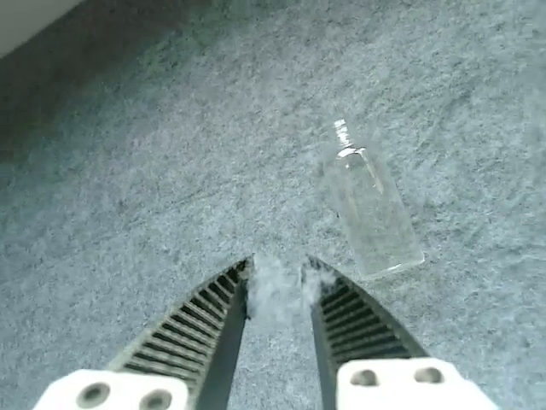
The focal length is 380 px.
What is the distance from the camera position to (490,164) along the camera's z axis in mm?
246

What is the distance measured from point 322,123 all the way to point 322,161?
29 mm

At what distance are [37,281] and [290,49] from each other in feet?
1.08

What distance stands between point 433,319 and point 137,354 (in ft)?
0.70

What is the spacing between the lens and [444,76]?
0.866ft

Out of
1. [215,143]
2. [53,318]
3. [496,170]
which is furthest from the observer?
[53,318]

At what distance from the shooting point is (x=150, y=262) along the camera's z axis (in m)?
0.34

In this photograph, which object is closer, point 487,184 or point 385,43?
point 487,184

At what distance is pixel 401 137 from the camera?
269mm

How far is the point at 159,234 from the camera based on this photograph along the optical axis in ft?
1.11

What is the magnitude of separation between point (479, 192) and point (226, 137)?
19.4cm

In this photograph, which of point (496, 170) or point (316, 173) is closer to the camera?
point (496, 170)

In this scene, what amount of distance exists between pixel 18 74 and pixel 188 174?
277mm

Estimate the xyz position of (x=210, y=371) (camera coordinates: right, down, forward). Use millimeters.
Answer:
(-14, 36, 85)

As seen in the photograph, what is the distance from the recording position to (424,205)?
0.26 meters

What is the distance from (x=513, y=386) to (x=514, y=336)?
1.17 inches

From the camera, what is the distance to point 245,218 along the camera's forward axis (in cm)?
30.8

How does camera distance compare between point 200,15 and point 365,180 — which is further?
point 200,15

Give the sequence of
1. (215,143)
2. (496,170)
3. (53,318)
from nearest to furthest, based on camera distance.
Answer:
(496,170)
(215,143)
(53,318)

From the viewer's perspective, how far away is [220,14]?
345 millimetres

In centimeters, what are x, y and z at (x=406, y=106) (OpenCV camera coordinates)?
(9.3, -6.9, 27.1)

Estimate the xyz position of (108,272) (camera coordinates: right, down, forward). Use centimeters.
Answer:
(-15.1, 6.2, 35.4)

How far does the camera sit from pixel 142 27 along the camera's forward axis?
0.38 metres
